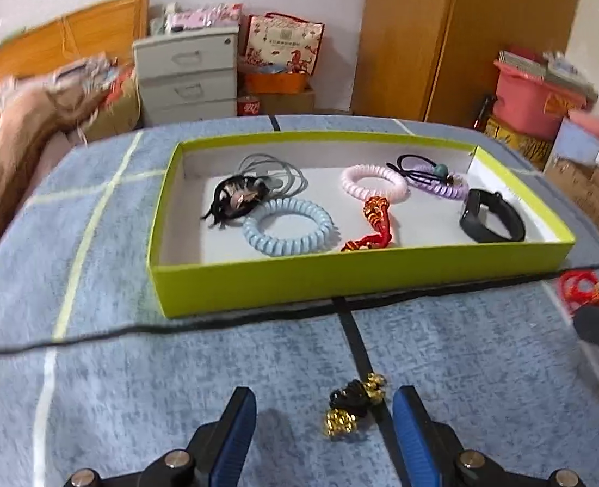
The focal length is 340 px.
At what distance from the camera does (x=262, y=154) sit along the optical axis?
0.27 metres

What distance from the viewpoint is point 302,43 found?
137.8 cm

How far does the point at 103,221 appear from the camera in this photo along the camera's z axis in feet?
0.71

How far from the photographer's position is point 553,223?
0.21 meters

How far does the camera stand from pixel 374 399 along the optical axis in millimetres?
122

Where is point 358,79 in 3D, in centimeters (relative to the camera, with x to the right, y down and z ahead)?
(28.7, -88.1, 160.0)

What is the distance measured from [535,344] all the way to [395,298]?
0.298 ft

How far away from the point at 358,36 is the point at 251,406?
186.2 centimetres

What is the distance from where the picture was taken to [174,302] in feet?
0.49

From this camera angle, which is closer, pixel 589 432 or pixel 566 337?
pixel 589 432

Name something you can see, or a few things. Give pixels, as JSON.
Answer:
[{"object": "small black-and-gold bracelet", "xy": [354, 406]}]

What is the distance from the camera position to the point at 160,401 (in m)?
0.12

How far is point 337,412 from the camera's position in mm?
116

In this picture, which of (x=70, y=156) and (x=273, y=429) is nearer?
(x=273, y=429)

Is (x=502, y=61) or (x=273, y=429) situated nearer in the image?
(x=273, y=429)

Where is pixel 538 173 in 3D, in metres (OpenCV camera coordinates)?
(0.307, -0.108, 0.354)

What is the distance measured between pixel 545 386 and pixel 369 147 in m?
0.23

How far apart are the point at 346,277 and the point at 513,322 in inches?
4.21
